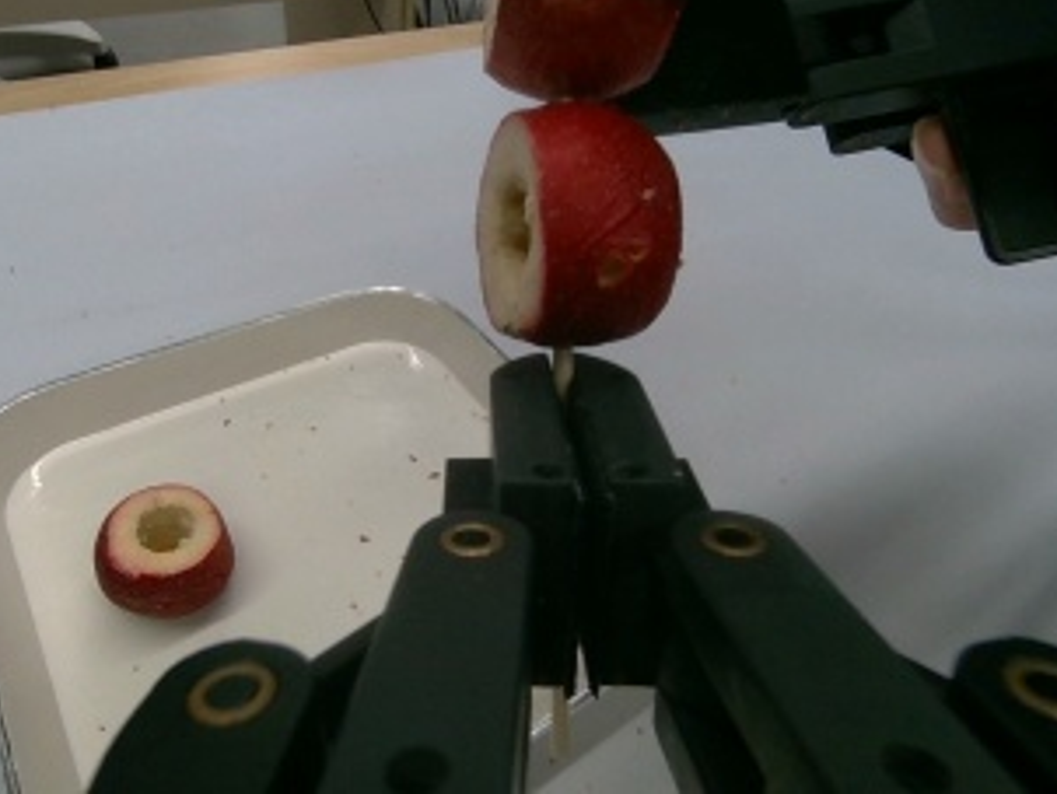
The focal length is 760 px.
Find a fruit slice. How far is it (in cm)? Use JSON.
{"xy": [162, 550], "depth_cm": 18.0}
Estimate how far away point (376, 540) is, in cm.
20.1
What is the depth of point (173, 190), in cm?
32.8
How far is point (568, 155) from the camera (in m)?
0.071
